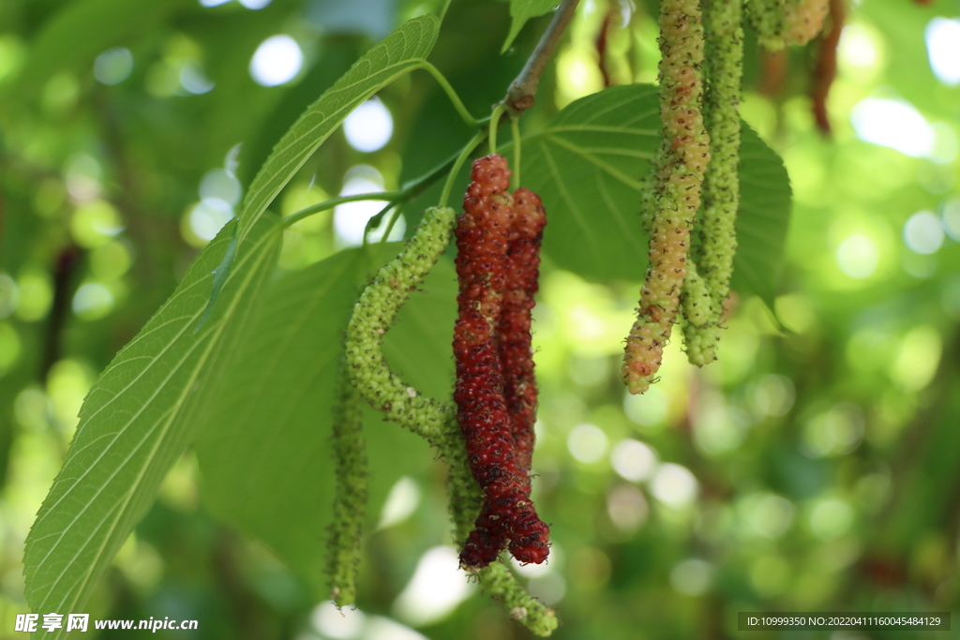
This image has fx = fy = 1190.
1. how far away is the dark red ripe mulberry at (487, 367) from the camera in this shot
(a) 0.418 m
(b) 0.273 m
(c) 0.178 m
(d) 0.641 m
b
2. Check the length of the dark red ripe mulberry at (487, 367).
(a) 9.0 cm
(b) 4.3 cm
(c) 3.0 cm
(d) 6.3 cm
a
